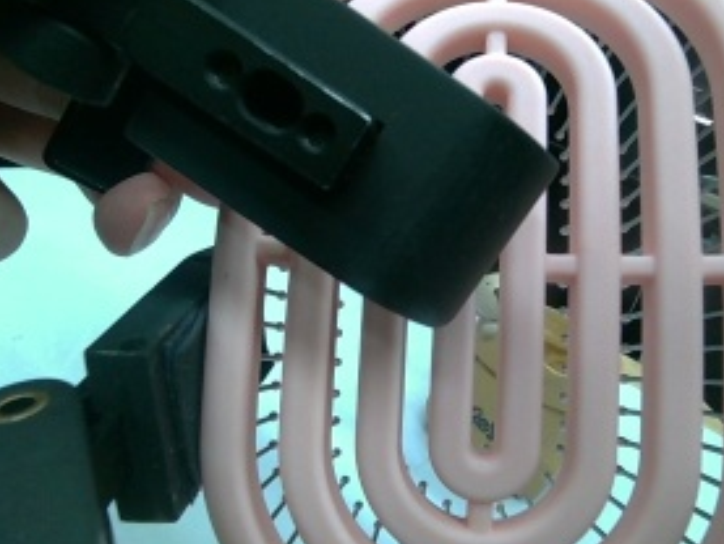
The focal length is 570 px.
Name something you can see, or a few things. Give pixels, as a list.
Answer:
- brush (497, 270)

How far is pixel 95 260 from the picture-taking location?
0.38m

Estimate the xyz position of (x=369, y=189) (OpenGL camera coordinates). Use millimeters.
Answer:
(1, 9, -62)

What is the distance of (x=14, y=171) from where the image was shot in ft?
1.54

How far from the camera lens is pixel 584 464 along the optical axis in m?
0.07

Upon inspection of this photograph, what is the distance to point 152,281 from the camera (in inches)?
14.98

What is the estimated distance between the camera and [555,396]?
25.9 cm

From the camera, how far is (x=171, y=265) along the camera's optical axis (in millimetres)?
405

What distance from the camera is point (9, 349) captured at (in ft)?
0.96

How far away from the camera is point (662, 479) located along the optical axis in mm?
71
